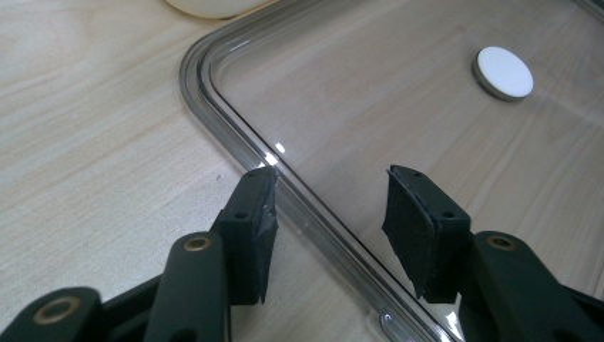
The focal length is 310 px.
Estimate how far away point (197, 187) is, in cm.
11.2
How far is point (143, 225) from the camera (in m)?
0.103
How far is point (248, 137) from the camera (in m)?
0.126
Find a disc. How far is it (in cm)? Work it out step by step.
Pixel: (503, 71)
Edge pixels: (477, 55), (528, 93)
Size in pixels = √((528 − 477)² + (93 − 55)²) = 64 px
Real size ≈ 3.5 cm
Distance from the camera = focal length × real size / size in pixels = 310 × 3.5 / 64 = 17.0 cm
